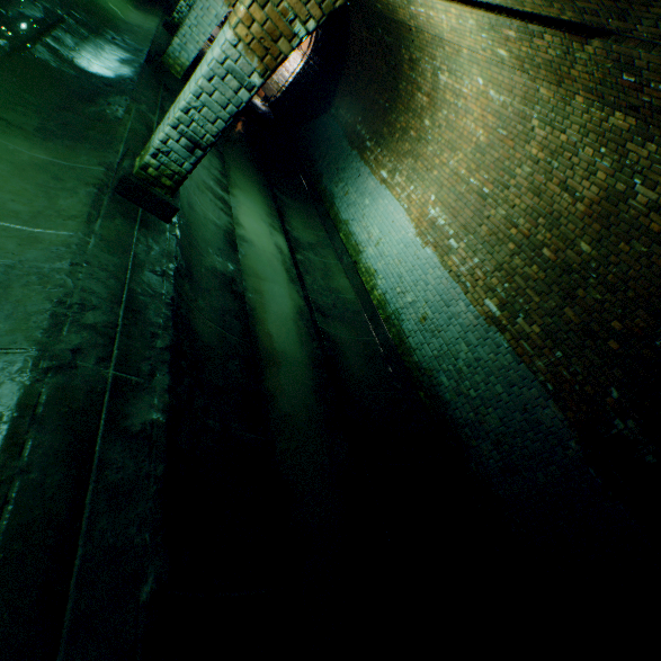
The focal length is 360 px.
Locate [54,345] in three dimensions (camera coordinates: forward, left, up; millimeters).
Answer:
(2228, 1703, -87)

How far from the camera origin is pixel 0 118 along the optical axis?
3.54 m

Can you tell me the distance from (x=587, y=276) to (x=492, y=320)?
1.40 meters

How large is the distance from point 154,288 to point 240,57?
220 centimetres

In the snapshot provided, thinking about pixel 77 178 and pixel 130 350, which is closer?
pixel 130 350

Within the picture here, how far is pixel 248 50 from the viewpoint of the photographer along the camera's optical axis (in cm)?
314

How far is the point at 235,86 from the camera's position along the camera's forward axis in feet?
10.9

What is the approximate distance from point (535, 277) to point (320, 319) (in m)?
3.54

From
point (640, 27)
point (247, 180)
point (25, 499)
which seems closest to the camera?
point (25, 499)

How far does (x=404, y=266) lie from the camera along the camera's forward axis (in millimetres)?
7528

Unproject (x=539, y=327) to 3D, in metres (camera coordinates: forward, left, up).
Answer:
(5.27, -3.07, 0.06)

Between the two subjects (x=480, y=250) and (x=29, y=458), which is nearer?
(x=29, y=458)

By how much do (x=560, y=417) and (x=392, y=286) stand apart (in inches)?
153

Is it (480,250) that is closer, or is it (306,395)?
(306,395)

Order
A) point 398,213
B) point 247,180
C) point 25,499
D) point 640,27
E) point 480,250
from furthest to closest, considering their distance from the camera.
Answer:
1. point 247,180
2. point 398,213
3. point 480,250
4. point 640,27
5. point 25,499

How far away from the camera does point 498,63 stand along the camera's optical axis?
17.9ft

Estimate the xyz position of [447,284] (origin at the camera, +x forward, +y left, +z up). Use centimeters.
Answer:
(665, -217, 86)

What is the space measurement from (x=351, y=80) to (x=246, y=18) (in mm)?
10574

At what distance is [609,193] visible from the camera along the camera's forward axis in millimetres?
4470

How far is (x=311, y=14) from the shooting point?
119 inches

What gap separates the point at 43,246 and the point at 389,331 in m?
5.61

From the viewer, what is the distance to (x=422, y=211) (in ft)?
25.3

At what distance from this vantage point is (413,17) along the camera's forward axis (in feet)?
22.3
